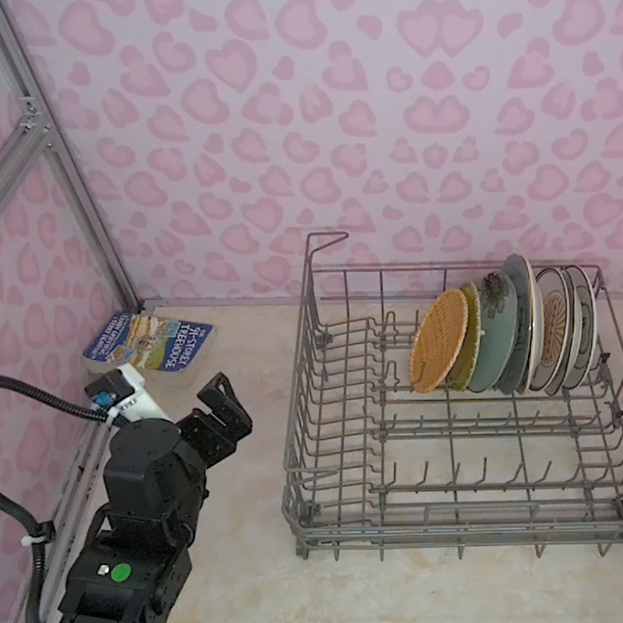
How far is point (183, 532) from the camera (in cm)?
56.8
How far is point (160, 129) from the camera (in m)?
0.991
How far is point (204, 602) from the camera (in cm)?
86.8
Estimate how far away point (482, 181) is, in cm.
107.2
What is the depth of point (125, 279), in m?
1.198
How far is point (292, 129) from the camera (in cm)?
99.4
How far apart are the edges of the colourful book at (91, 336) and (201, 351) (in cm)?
20.6
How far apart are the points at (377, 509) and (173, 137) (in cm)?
66.2
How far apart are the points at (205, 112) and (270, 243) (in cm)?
26.5
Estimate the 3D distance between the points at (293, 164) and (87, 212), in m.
0.363
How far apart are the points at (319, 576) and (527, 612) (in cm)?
29.1
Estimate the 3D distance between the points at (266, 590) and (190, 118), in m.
0.718
